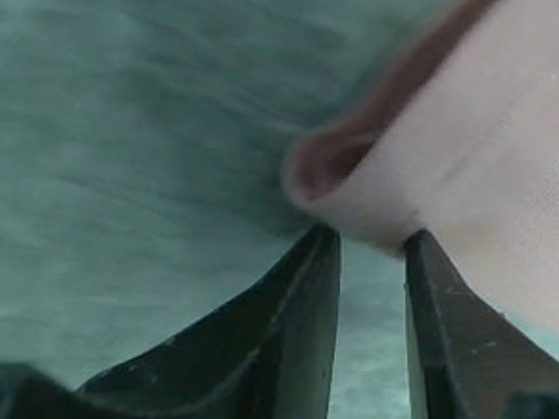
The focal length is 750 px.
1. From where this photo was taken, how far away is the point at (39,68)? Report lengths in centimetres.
11.4 cm
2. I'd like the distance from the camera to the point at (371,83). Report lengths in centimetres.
12.9 cm
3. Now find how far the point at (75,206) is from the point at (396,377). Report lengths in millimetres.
97 mm
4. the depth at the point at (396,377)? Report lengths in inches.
7.6 in
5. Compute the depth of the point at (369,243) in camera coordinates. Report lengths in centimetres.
15.6 cm
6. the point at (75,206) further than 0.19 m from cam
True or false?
false
